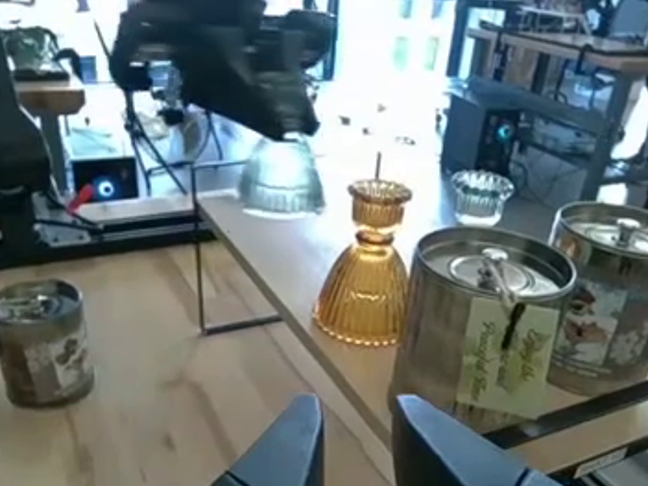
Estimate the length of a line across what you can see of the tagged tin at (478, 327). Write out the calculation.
True size ≈ 6.9 cm
Edge pixels: (408, 310), (553, 346)
Size in pixels = √((553 - 408)² + (346 - 310)²) = 149 px
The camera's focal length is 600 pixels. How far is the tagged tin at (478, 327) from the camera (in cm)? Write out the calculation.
Depth = focal length × true size / size in pixels = 600 × 6.9 / 149 = 27.8 cm
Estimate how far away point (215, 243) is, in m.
0.825
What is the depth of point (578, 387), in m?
0.337
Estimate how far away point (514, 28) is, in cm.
348.6
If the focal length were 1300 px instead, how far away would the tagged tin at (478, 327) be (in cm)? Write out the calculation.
Depth = focal length × true size / size in pixels = 1300 × 6.9 / 149 = 60.2 cm
